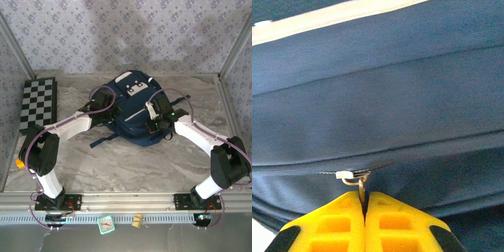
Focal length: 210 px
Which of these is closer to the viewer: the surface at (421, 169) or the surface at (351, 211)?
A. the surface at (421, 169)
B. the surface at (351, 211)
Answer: B.
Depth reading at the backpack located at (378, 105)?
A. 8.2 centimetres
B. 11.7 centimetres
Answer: A.
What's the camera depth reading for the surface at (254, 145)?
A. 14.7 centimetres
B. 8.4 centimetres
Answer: B.
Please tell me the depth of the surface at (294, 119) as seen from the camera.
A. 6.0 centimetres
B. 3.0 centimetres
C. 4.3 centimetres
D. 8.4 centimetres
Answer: D.
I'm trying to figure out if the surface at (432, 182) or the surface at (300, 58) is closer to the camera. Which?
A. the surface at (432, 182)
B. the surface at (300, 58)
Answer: B.
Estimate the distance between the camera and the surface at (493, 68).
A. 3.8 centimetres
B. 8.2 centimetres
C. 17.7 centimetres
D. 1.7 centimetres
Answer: B.
